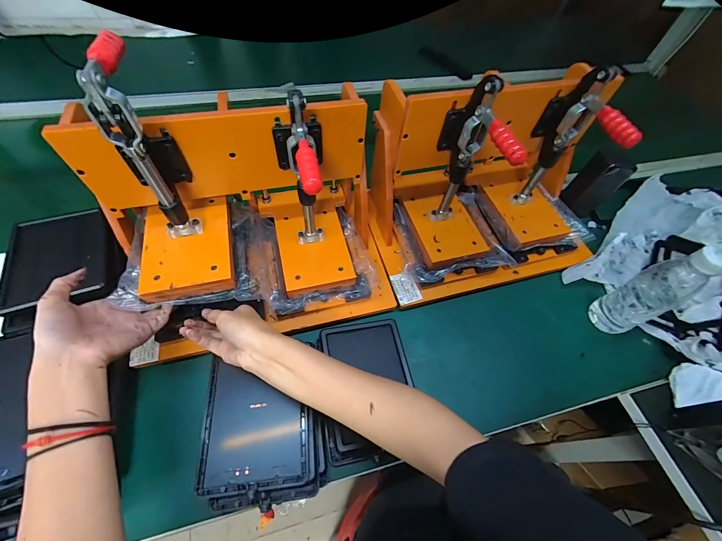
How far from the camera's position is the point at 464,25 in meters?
1.215

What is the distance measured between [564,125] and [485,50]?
1083mm

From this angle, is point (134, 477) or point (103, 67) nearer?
point (103, 67)

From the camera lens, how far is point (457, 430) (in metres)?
0.287

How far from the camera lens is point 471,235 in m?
0.514

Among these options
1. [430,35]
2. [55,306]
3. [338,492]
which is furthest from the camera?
[430,35]

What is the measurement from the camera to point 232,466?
0.342 meters

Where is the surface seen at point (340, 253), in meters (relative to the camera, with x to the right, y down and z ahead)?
(-0.031, -0.026, 0.478)

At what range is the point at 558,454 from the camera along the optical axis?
66.8 centimetres

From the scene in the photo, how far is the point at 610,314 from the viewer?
0.482 meters

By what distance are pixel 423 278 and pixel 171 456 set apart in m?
0.413

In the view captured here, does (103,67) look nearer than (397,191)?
Yes

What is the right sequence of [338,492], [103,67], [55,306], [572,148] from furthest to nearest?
[338,492], [572,148], [55,306], [103,67]

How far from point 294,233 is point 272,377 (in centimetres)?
24.0

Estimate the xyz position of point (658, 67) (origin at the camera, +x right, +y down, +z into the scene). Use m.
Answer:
(0.961, -0.659, 1.003)

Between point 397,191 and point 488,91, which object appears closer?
point 488,91

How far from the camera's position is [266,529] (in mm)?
928

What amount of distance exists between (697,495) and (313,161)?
1.961 ft

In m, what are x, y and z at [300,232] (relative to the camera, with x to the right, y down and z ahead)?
(-0.093, -0.059, 0.478)

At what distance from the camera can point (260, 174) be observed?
401 mm

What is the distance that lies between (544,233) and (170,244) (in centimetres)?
56.4

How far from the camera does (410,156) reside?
1.475ft
